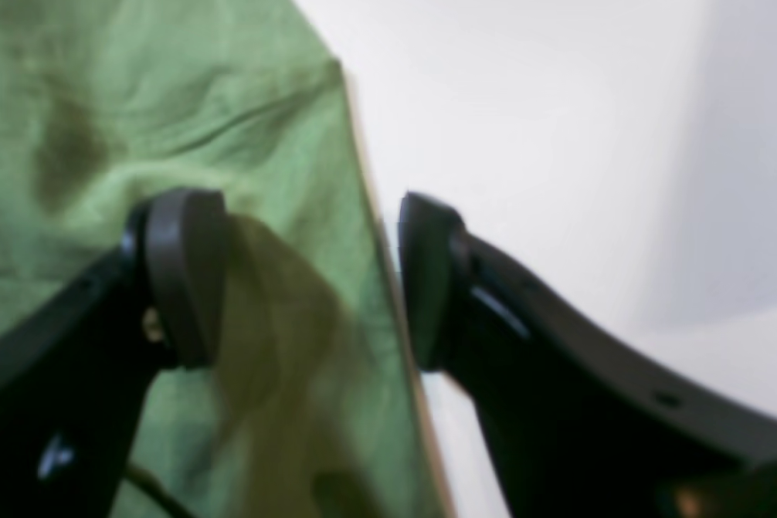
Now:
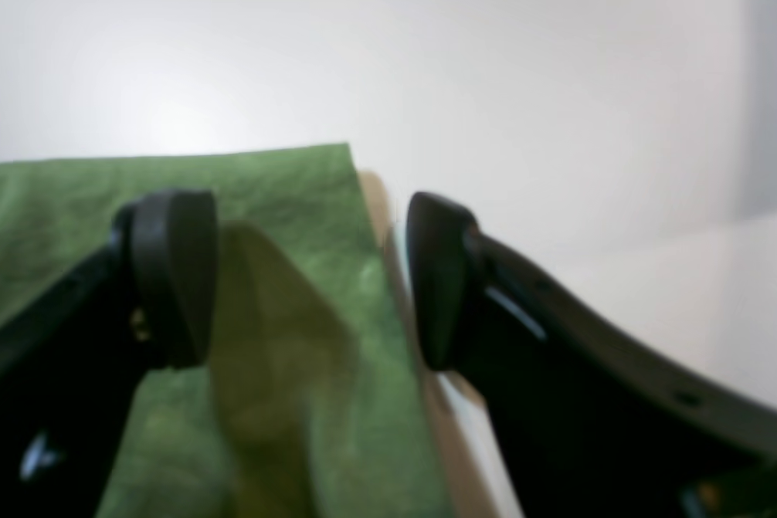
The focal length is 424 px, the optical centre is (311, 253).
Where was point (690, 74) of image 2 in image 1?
[608, 182]
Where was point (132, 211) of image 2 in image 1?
on the gripper
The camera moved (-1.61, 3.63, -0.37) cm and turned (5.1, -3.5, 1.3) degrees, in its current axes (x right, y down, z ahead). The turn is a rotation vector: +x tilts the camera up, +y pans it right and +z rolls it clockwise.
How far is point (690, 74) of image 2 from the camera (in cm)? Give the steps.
In image 1: (608, 182)
Lens distortion: small
Corrected for the turn = (608, 182) rotated by (-5.1, 3.5, -1.3) degrees = (643, 211)
Parallax in y = 211 − 74 = 137 px
Pixels from centre = 211 − 253 = -42 px
Depth = (focal length × move down − pixels from centre × move ahead) ÷ parallax = (424 × 3.63 − (-42) × (-0.37)) ÷ 137 = (1539.12 − 15.54) ÷ 137 = 1523.58 ÷ 137 = 11.1 cm
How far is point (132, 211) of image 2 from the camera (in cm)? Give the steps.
In image 1: it moves with the camera, so can't triangulate
Depth by eye ≈ 8.3 cm
